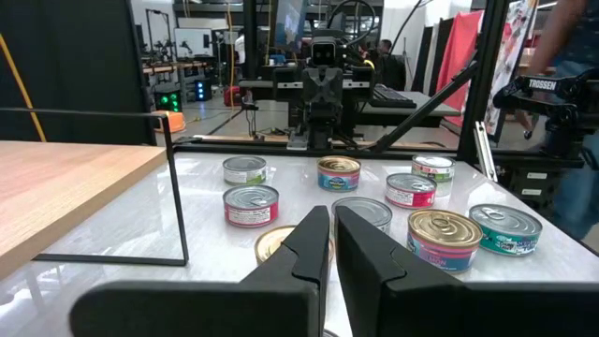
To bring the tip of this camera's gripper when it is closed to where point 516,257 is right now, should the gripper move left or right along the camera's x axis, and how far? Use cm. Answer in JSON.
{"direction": "right", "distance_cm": 26.3}

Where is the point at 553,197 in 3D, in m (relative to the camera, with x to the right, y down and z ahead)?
(0.649, 0.065, 0.773)

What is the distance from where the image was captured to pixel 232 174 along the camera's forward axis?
22.56 inches

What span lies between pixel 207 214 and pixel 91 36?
1.06 metres

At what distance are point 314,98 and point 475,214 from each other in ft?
1.05

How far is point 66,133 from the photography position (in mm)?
1190

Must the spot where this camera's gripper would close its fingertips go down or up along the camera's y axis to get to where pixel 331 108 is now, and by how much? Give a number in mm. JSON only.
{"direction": "up", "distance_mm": 167}

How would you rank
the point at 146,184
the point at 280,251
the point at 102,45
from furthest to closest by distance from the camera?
the point at 102,45 > the point at 146,184 > the point at 280,251

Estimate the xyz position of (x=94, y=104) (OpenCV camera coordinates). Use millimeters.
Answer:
(-811, -263, 1173)

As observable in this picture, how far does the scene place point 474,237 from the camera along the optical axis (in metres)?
0.35

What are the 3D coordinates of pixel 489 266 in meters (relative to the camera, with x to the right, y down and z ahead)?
(0.231, 0.116, 0.369)

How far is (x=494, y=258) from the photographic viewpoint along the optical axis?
0.38m

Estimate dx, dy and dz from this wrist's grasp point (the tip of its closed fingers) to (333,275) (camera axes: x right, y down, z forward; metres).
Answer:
(0.027, 0.101, 0.240)

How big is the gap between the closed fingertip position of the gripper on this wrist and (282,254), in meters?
0.04

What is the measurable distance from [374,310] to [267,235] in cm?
28.8

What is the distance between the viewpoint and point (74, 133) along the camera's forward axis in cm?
121.0

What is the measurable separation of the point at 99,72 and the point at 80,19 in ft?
0.61

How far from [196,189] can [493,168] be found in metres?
0.63

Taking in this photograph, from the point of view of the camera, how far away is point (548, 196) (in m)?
0.77

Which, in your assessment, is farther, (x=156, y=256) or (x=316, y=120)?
(x=316, y=120)

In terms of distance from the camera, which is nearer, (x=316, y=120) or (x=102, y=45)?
(x=316, y=120)

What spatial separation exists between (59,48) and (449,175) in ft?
4.37

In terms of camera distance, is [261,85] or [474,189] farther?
[261,85]

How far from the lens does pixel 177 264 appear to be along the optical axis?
35.8 centimetres

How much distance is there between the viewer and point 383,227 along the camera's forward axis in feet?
1.31

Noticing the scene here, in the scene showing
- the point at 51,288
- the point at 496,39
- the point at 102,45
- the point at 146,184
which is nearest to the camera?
the point at 51,288

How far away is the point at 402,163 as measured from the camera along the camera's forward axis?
0.73 m
